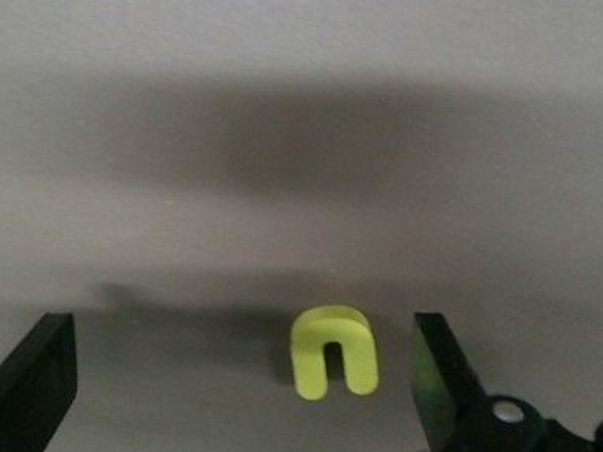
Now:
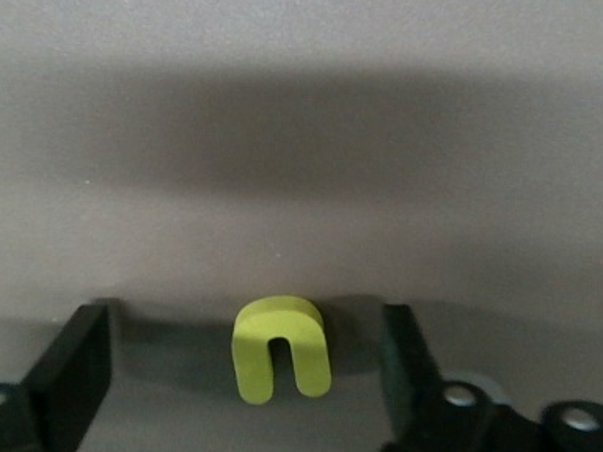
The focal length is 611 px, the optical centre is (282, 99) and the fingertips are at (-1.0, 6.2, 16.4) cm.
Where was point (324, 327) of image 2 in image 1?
[373, 334]
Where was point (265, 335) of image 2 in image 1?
[321, 340]
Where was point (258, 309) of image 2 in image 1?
[315, 317]
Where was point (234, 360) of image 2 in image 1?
[293, 360]
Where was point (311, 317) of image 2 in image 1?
[363, 325]
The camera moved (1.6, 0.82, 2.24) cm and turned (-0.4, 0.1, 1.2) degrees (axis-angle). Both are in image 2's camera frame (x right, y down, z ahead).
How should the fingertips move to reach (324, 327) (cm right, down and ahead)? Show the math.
In image 1: (373, 334)
Lens distortion: small
Corrected for the turn = (373, 334) rotated by (0.4, -0.1, -1.2) degrees = (377, 327)
Shift in x = 377 - 324 = 53 px
Pixels from centre = 377 - 282 = 95 px
Depth = (focal length * move right - pixels from centre * move ahead) / shift = (611 * 1.6 - 95 * 2.24) / 53 = (977.6 - 212.8) / 53 = 764.8 / 53 = 14.4 cm
Right of the camera = (x - centre x) * depth / focal length = (324 - 282) * 14.4 / 611 = 1.0 cm
Down from the camera = (y - centre y) * depth / focal length = (327 - 99) * 14.4 / 611 = 5.4 cm
Offset = (right, down, depth) - fingertips = (1.0, 5.4, 14.4) - (-1.0, 6.2, 16.4) = (2.0, -0.8, -2.0) cm
Would closing now pinch that exact spot? maybe
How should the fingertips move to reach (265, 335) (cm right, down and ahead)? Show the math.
In image 1: (321, 340)
Lens distortion: small
Corrected for the turn = (321, 340) rotated by (0.4, -0.1, -1.2) degrees = (325, 334)
Shift in x = 325 - 265 = 60 px
Pixels from centre = 325 - 282 = 43 px
Depth = (focal length * move right - pixels from centre * move ahead) / shift = (611 * 1.6 - 43 * 2.24) / 60 = (977.6 - 96.32) / 60 = 881.28 / 60 = 14.7 cm
Right of the camera = (x - centre x) * depth / focal length = (265 - 282) * 14.7 / 611 = -0.4 cm
Down from the camera = (y - centre y) * depth / focal length = (335 - 99) * 14.7 / 611 = 5.7 cm
Offset = (right, down, depth) - fingertips = (-0.4, 5.7, 14.7) - (-1.0, 6.2, 16.4) = (0.6, -0.5, -1.7) cm
Would closing now pinch that exact spot? yes
